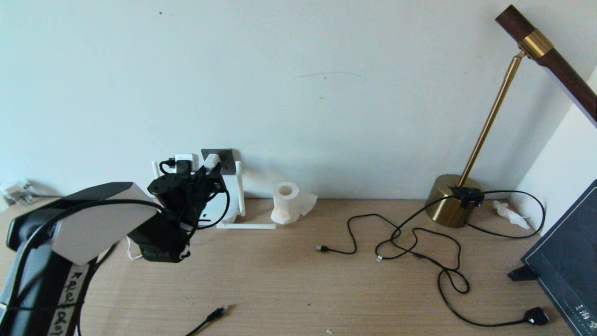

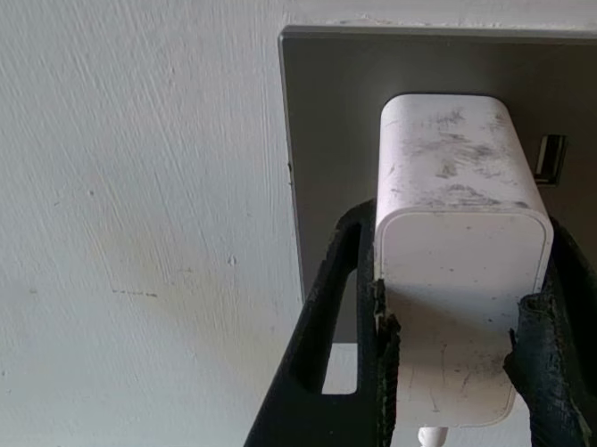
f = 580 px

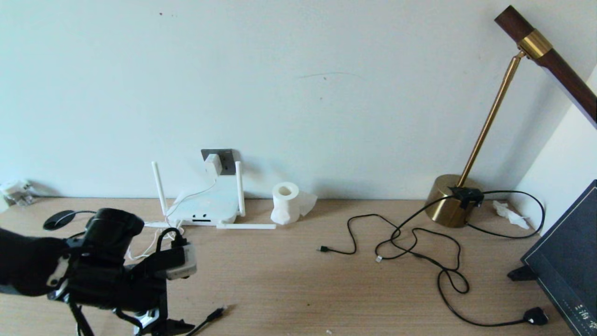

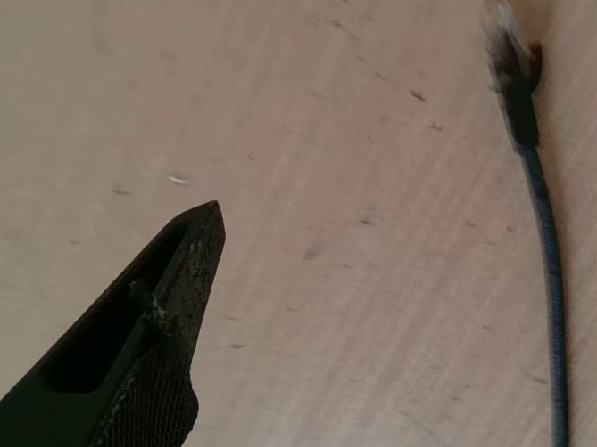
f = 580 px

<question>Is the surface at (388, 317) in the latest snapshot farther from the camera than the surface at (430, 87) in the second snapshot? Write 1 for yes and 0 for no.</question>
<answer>1</answer>
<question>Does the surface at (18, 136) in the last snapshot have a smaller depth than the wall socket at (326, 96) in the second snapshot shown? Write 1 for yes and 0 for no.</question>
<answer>0</answer>
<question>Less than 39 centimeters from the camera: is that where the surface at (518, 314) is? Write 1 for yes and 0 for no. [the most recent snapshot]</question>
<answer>1</answer>
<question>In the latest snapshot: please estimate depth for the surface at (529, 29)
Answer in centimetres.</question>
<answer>16.1 centimeters</answer>
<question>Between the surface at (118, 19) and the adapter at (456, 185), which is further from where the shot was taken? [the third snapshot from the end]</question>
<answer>the surface at (118, 19)</answer>
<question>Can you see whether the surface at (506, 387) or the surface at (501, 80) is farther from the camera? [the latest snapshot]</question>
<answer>the surface at (506, 387)</answer>
